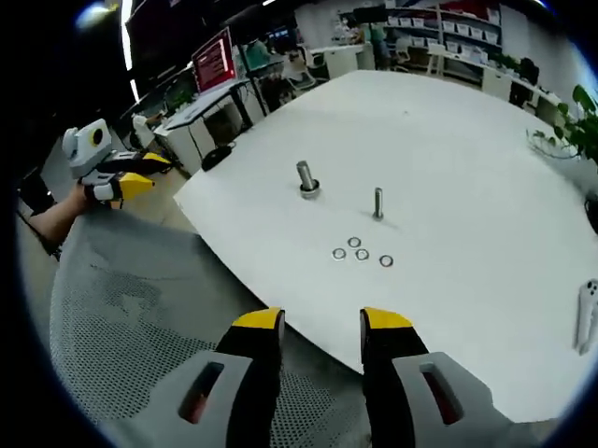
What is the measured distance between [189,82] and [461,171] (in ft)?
17.921

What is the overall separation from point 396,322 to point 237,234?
31.4 cm

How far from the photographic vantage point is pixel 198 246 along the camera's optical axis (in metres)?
0.351

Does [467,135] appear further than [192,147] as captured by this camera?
No

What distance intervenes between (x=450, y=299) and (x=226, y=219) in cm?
40.2

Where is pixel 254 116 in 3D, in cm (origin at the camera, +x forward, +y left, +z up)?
(205.5, 72.0, 129.2)

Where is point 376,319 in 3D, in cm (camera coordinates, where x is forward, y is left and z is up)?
(8.3, -2.9, -4.6)

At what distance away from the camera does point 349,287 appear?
0.775 ft

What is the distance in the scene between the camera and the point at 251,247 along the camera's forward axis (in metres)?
0.311

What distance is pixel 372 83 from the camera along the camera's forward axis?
700mm

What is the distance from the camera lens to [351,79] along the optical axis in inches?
31.04

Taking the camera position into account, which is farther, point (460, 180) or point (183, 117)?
point (183, 117)

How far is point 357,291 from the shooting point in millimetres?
231

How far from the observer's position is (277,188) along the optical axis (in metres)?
0.385

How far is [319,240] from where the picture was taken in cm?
28.9

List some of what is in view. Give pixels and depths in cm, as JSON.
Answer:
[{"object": "thick stud", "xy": [306, 179], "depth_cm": 31.9}, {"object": "monitor", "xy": [215, 70], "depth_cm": 55.0}]

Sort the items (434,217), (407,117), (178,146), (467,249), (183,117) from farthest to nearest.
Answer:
(178,146)
(183,117)
(407,117)
(434,217)
(467,249)

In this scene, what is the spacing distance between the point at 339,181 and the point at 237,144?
42.0 cm
